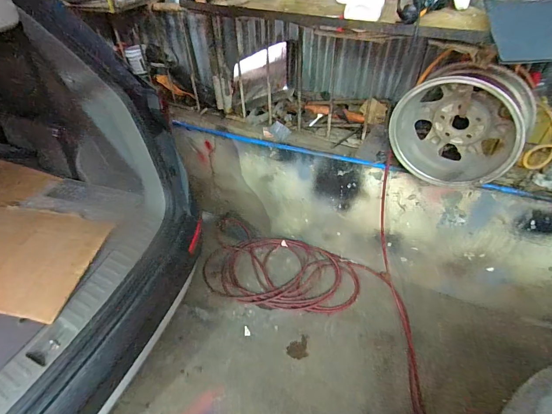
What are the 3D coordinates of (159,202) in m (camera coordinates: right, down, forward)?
(-0.481, -0.021, 1.260)

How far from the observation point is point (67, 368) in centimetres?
91.0

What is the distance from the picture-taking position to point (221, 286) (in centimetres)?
182.8

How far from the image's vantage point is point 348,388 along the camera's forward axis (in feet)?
4.80

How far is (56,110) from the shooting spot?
128.7cm

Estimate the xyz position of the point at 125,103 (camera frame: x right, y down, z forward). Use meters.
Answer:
(-0.564, -0.386, 1.121)

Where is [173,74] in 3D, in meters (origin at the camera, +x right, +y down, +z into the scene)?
(-0.597, -0.765, 1.749)

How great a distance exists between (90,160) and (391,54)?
4.621ft

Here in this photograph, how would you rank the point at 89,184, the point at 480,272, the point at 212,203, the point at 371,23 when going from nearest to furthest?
the point at 371,23 → the point at 89,184 → the point at 480,272 → the point at 212,203

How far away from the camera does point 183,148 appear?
6.344 feet

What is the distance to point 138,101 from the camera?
113.1 cm

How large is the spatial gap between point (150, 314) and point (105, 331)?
18.6 cm

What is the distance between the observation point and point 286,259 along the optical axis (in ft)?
6.33

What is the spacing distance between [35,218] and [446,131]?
1752 mm

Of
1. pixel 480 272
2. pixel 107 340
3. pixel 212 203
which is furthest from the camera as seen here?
pixel 212 203

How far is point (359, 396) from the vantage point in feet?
4.72

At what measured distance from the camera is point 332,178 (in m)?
1.55

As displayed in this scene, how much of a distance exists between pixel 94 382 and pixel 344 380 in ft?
3.41

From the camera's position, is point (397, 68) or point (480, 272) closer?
point (397, 68)

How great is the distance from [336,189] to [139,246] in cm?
95.5

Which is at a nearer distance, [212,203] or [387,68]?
[387,68]

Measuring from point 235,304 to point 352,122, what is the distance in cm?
113.8
